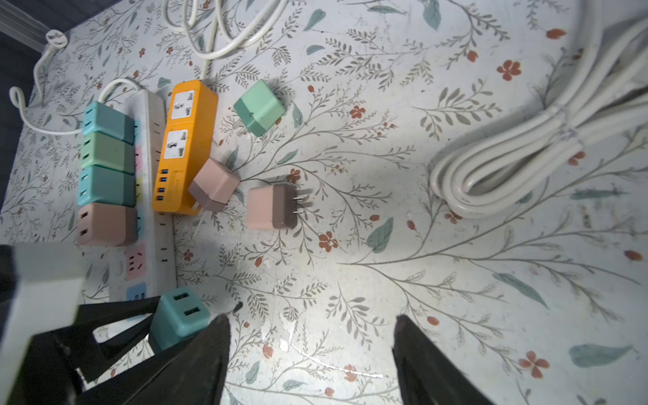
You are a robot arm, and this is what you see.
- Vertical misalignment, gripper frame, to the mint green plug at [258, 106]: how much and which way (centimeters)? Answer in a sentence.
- According to the wrist camera, the mint green plug at [258, 106] sits relative to the claw's center line at 6 cm up.
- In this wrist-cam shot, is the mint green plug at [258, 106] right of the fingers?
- No.
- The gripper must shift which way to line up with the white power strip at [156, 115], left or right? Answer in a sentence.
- Measured against the claw, the white power strip at [156, 115] lies left.
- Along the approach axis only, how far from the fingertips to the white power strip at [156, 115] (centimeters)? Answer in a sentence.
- Moving straight along its axis, the tool tip reaches the level of the white power strip at [156, 115] after 28 cm.
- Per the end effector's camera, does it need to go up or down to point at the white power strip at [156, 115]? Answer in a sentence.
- Pointing the TCP at the white power strip at [156, 115] means moving it in the image up.
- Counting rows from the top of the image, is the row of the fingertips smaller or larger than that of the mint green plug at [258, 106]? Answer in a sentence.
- The row number is larger for the fingertips.
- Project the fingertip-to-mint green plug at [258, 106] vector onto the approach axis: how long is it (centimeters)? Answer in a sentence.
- The forward distance from the fingertips along the approach axis to the mint green plug at [258, 106] is 20 cm.
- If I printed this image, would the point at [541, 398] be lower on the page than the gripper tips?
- Yes.
